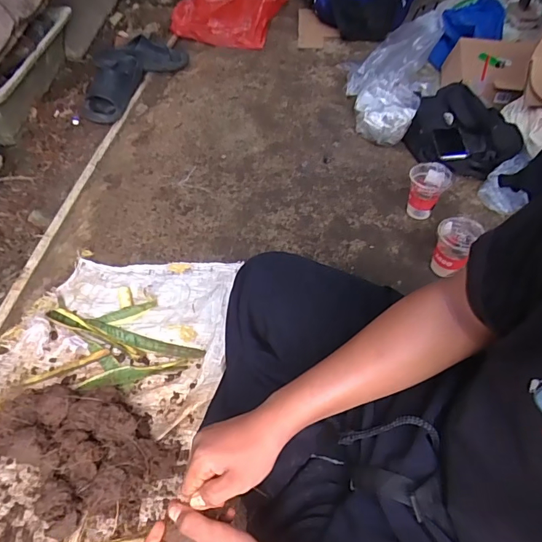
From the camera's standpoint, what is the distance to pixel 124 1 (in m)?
1.789

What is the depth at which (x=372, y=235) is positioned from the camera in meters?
1.060

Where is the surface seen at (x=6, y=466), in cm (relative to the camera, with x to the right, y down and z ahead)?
(-42.9, 31.7, 69.4)

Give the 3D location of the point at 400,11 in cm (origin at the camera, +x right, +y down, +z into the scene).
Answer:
(61.1, -121.6, 209.1)

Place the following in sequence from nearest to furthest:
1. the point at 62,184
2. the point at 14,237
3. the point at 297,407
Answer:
1. the point at 297,407
2. the point at 14,237
3. the point at 62,184

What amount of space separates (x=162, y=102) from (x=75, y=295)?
0.817 meters

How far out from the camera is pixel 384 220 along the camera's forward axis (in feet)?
3.609

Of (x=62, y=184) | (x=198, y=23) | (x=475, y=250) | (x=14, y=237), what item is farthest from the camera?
(x=198, y=23)

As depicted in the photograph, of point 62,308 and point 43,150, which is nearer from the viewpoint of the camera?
point 62,308

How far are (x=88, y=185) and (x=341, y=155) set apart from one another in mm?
709

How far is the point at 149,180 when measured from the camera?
120.0 centimetres

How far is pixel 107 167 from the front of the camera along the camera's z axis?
1.224 m

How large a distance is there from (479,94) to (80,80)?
49.76 inches

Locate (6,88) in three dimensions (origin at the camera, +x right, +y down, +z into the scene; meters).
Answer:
(-0.655, -0.450, 1.086)

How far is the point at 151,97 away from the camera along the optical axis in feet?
4.819

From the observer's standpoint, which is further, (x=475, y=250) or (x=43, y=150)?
(x=43, y=150)

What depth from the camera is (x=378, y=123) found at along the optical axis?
4.247ft

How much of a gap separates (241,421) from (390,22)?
2.094 m

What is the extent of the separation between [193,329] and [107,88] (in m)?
0.933

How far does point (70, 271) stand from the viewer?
3.169ft

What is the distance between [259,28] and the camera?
2034 millimetres

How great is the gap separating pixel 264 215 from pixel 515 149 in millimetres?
717

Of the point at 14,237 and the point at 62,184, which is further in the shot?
the point at 62,184
